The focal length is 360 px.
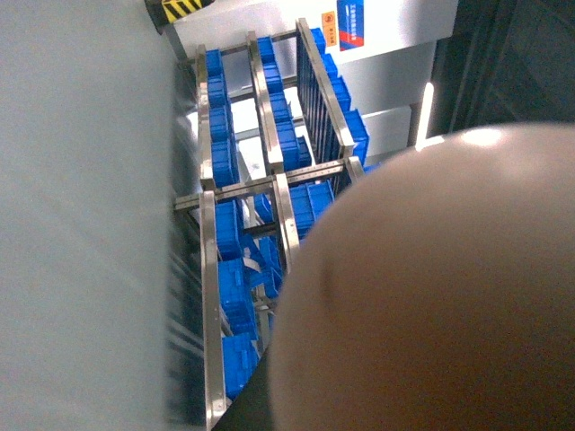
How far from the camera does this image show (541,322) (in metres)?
0.06

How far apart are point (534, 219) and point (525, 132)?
24 millimetres

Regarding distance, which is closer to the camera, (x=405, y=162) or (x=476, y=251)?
(x=476, y=251)

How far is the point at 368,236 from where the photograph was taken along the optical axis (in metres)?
0.07

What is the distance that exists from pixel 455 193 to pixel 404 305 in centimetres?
2.4

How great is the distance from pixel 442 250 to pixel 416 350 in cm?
1.8

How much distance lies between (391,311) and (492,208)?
0.086ft

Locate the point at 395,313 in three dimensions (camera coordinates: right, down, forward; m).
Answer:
(0.018, 0.016, 0.064)

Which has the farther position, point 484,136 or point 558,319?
point 484,136

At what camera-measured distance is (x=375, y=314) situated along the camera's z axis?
67 millimetres

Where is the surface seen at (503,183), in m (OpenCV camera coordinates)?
(0.039, -0.008, 0.068)

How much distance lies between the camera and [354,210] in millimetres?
81

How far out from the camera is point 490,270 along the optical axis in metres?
0.06

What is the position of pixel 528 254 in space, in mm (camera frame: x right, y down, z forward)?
(39, 5, 60)

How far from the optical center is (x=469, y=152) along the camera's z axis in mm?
75

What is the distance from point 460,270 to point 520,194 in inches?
0.73

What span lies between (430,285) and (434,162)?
29mm

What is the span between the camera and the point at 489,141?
0.08m

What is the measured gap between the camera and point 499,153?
2.84 inches

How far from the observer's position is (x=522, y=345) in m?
0.06

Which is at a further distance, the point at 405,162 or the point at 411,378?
the point at 405,162
